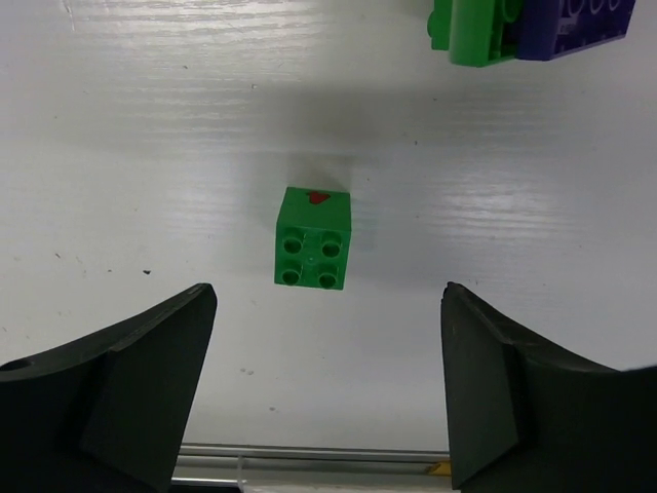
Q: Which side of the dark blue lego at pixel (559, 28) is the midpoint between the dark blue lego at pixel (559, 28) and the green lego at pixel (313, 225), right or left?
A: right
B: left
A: B
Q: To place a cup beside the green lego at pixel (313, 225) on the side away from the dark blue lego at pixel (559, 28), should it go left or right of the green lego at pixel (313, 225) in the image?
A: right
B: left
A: B
